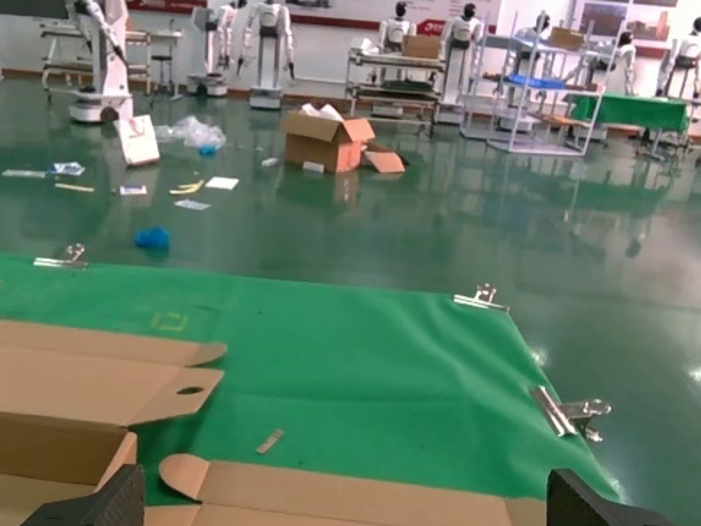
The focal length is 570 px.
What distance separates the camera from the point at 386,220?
349.9cm

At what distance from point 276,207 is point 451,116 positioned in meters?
3.50

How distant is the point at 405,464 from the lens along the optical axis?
0.49 metres

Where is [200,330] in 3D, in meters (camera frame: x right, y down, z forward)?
(-0.177, 0.079, 0.659)

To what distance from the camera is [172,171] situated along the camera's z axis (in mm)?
3877

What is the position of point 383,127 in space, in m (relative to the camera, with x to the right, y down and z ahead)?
(0.349, -1.442, 6.026)

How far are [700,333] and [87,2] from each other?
4.82m

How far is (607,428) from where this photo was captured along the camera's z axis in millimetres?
1812

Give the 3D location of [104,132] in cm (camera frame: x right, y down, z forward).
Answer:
(-209.1, -111.3, 464.2)

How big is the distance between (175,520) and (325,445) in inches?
5.87

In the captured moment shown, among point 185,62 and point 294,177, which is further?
point 185,62

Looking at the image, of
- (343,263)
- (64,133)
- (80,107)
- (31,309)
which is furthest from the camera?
(80,107)

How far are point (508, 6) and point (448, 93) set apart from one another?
1099 millimetres

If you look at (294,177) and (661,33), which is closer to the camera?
(294,177)

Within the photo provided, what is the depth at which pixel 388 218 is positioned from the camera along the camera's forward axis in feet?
11.58

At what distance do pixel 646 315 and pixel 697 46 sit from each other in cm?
461.2

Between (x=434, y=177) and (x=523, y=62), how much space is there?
7.243 feet

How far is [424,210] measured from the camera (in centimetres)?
375.2

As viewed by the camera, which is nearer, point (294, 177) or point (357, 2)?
point (294, 177)

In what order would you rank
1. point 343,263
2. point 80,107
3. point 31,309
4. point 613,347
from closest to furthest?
point 31,309 < point 613,347 < point 343,263 < point 80,107

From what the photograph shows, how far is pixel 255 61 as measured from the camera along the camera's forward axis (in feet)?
20.91

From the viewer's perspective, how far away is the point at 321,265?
277.4 centimetres

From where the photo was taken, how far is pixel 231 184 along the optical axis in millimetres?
3755
